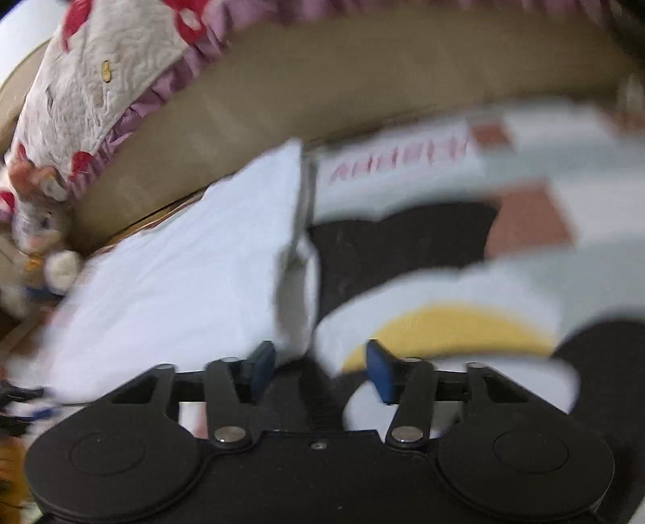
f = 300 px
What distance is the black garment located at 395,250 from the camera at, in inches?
8 in
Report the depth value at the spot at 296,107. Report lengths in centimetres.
37 cm
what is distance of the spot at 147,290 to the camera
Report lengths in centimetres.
33 cm
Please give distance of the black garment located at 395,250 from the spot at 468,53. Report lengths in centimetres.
28 cm
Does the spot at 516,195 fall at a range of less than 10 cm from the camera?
no
